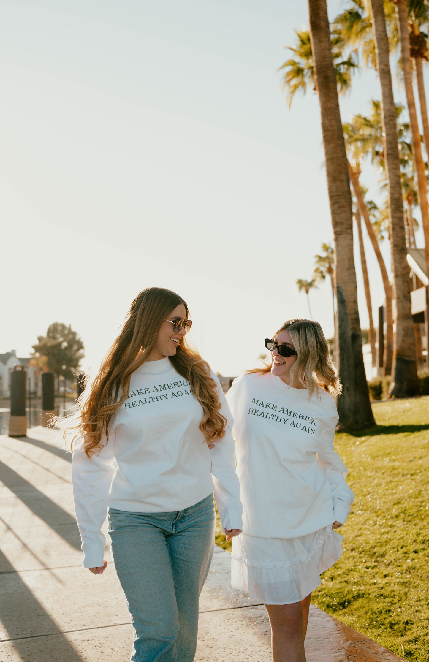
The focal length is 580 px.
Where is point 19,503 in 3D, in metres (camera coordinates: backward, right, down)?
(-8.12, -2.73, 2.41)

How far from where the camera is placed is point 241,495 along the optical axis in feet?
9.85

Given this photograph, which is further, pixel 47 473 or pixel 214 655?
pixel 47 473

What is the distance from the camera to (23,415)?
18.2 meters

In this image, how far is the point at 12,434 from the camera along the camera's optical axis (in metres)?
18.1

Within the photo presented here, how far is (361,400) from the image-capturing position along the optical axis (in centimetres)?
1115

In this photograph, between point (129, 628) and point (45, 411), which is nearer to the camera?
point (129, 628)

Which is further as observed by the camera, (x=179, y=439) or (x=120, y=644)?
(x=120, y=644)

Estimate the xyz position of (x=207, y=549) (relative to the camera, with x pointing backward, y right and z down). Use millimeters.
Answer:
(-2801, -32, 1054)

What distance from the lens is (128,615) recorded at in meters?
4.27

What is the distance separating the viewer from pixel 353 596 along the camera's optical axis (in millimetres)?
4676

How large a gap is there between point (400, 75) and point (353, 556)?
18996 millimetres

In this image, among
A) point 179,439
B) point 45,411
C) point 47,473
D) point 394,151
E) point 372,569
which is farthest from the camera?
point 45,411

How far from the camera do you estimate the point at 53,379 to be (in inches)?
958

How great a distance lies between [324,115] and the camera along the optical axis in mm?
11336

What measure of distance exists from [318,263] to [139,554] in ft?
154

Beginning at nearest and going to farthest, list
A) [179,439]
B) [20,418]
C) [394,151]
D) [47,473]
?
[179,439], [47,473], [394,151], [20,418]

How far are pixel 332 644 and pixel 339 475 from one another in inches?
54.0

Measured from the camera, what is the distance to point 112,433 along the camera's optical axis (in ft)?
9.25

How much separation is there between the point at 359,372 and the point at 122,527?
912 centimetres

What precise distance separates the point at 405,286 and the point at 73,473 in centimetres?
1263

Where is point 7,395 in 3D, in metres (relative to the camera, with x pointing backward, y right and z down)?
(-79.50, -28.39, 8.85)

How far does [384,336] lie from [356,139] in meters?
9.05
